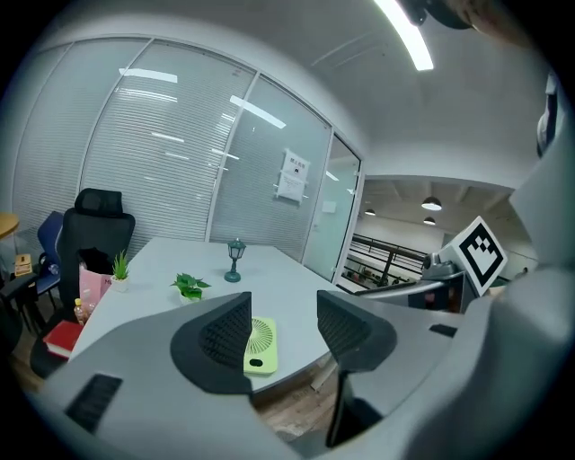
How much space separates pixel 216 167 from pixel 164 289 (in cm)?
89.8

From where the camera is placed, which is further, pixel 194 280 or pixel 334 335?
pixel 194 280

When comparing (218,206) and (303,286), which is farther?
(218,206)

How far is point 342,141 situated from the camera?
1.777 metres

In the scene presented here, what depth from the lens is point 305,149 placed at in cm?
137.0

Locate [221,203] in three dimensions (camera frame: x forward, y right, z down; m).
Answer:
(1.016, -0.518, -0.199)

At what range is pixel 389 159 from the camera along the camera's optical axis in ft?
6.370

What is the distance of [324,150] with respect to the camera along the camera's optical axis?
1.545 metres

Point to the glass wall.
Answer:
[179, 145]

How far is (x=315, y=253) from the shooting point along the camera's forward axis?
2028mm

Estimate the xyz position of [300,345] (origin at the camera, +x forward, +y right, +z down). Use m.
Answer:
(0.310, 0.040, 0.330)

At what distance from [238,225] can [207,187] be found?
39.6cm

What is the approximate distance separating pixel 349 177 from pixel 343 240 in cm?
110.1

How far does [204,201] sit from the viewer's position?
929 millimetres

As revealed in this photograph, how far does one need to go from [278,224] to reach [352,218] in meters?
1.523

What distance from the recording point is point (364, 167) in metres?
2.205

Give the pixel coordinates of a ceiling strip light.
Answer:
(407, 37)

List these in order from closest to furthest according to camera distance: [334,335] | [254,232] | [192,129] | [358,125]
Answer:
[334,335], [192,129], [254,232], [358,125]

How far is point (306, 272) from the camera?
0.857 m
